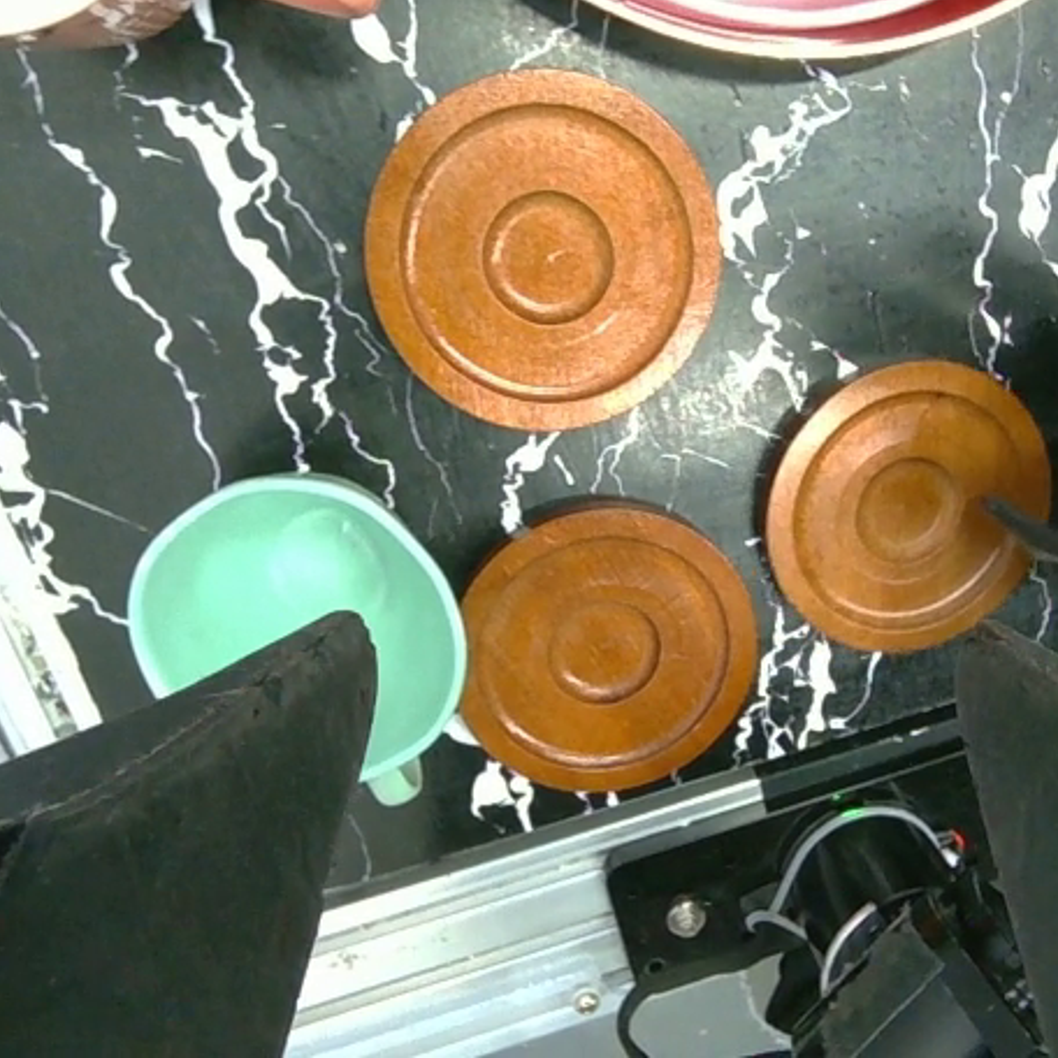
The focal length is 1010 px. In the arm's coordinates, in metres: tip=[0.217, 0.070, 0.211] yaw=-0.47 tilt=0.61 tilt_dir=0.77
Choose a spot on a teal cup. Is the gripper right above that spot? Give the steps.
Teal cup: at (288, 548)
Going straight down, the gripper lands at: (542, 397)
Error right in the picture ≈ -0.084 m
Error up in the picture ≈ -0.047 m
Picture right, in the arm's axes = (cos(yaw), sin(yaw)) = (cos(-0.47), sin(-0.47)) = (0.892, -0.453)
Picture up, in the arm's axes = (-sin(yaw), cos(yaw)) = (0.453, 0.892)
Move = error right × picture right + error up × picture up = -0.084 × (0.892, -0.453) + (-0.047) × (0.453, 0.892) = (-0.096, -0.004) m
New position = tip + move = (0.217, 0.070) + (-0.096, -0.004) = (0.121, 0.066) m
Distance to move = √((-0.096)² + (-0.004)²) = 0.096 m
Lined up (within 0.02 m)? 0.096 ≥ 0.02, so no
